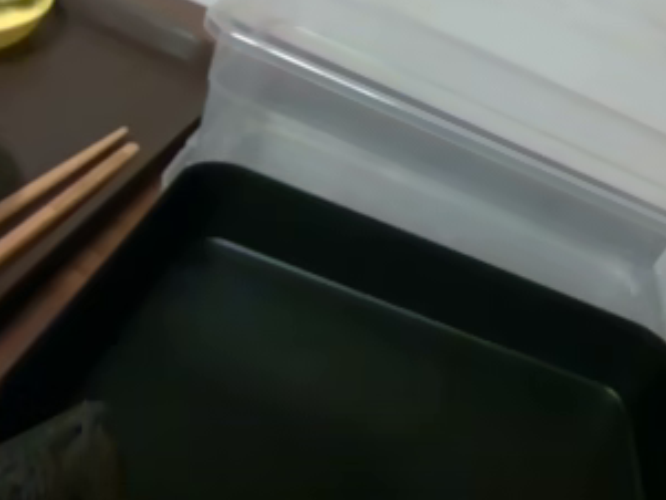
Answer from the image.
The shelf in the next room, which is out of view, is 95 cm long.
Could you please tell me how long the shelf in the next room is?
The shelf in the next room is 95 cm long.
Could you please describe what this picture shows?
A black tray sits in front of a translucent plastic container, with a pair of wooden chopsticks on a dark brown surface to the left and part of something yellow in the top left corner.
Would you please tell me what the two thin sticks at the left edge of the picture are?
A pair of chopsticks
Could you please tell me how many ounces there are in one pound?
16 ounces
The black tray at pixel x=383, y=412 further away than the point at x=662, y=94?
No
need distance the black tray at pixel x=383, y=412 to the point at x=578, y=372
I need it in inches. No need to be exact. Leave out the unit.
5
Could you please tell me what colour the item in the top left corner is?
Yellow
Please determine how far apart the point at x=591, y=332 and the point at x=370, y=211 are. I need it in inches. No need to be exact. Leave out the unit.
5
